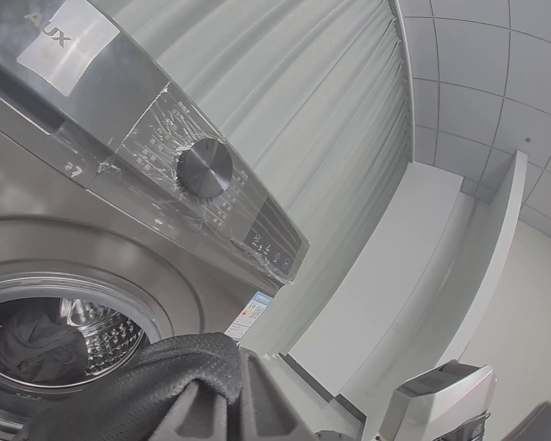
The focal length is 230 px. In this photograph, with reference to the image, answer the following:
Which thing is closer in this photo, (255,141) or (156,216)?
(156,216)

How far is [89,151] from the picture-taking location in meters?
0.139

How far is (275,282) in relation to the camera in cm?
41.3

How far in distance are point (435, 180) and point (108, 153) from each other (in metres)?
3.398

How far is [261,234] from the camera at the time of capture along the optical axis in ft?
1.070

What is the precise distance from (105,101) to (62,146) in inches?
1.93

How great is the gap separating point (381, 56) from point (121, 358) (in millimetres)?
2222

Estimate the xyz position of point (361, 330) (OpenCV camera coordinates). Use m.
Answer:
(0.932, 1.124, 2.229)

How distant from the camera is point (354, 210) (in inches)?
77.34

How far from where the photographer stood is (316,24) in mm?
951

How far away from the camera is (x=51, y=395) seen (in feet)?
0.696

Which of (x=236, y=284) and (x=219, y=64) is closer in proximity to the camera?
(x=236, y=284)

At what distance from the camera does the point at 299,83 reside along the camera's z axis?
1.009 m

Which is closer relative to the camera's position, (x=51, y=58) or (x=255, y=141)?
(x=51, y=58)

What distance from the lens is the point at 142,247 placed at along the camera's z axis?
210mm

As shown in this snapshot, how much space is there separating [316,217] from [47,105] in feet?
4.902

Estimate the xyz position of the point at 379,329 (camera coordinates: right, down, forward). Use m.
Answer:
(1.114, 1.105, 2.183)

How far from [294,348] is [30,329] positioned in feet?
8.223

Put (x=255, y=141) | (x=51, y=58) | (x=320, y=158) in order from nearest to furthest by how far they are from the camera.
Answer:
(x=51, y=58) → (x=255, y=141) → (x=320, y=158)

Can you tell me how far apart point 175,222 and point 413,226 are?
113.76 inches

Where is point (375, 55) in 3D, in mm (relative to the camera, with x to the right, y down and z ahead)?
(767, -1178, 1420)

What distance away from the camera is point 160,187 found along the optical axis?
0.191 metres

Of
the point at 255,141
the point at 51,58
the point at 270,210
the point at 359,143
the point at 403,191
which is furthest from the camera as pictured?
the point at 403,191
